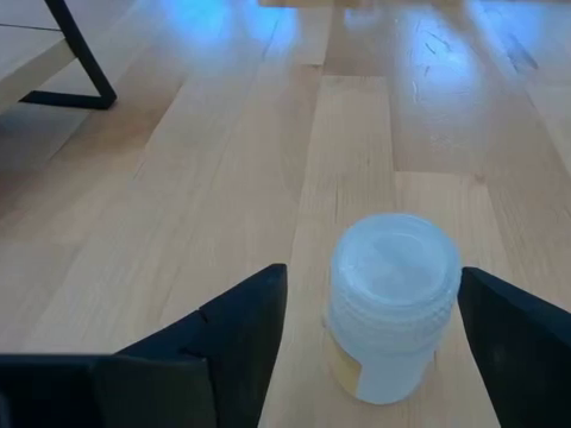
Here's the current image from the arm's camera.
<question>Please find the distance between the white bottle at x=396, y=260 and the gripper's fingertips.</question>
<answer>The gap is 0.7 inches.</answer>
